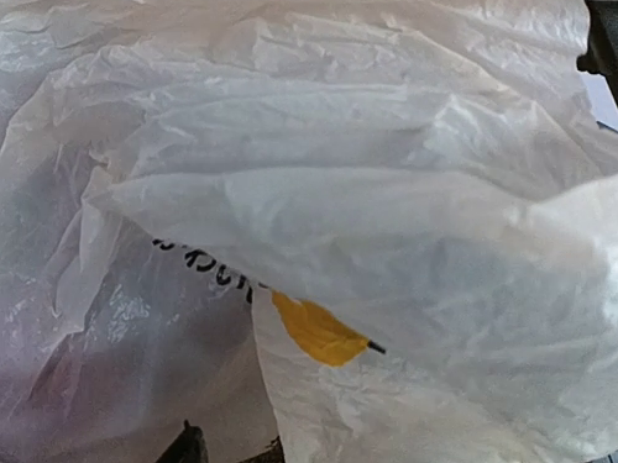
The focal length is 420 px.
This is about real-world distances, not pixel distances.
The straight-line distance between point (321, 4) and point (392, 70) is 0.8 inches.
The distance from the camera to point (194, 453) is 3.1 inches.
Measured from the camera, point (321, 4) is 3.0 inches away.
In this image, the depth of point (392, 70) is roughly 2.8 inches.
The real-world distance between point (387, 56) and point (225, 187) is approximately 1.5 inches.
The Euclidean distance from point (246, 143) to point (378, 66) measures 1.1 inches.
